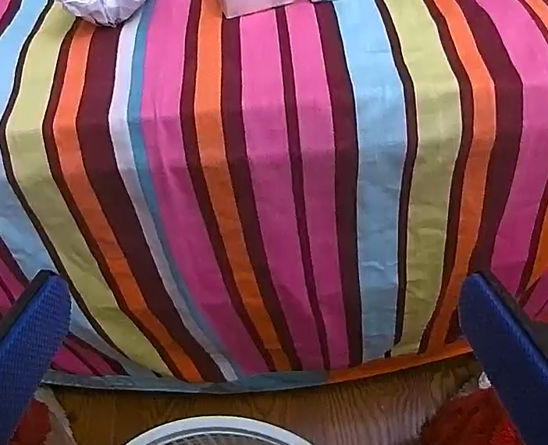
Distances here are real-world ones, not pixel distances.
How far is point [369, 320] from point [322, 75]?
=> Around 0.233 metres
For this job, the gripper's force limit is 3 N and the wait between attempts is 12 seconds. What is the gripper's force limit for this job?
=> 3 N
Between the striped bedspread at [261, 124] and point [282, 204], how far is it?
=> Around 0.059 metres
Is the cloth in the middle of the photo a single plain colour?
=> No, it's multicoloured
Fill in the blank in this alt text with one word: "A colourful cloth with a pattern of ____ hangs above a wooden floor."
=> Stripes
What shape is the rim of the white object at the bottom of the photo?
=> Round, curved like a circle
